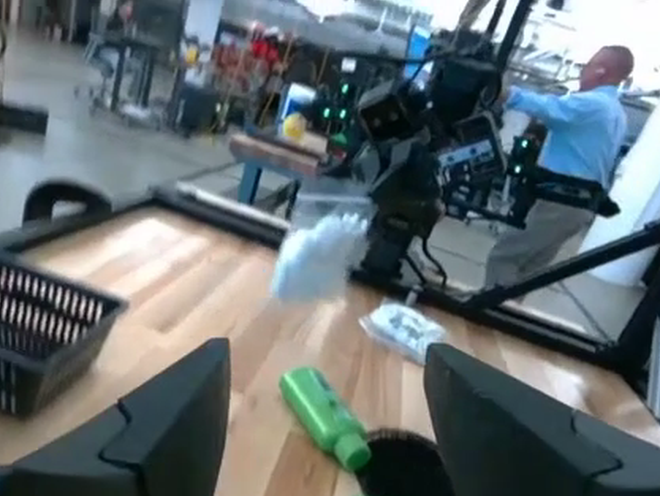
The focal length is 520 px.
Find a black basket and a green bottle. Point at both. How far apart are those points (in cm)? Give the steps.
Black basket: pixel (30, 317), depth: about 40.5 cm
Green bottle: pixel (333, 427), depth: about 37.8 cm
Gap in the image plane: about 25.0 cm
Depth gap = 40.5 - 37.8 = 2.7 cm
Straight-line distance = sqrt(gap in the image plane^2 + depth gap^2) = sqrt(25.0^2 + 2.7^2) = 25.1 cm
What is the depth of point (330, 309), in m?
0.63
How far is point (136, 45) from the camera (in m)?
4.42
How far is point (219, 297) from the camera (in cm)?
57.8
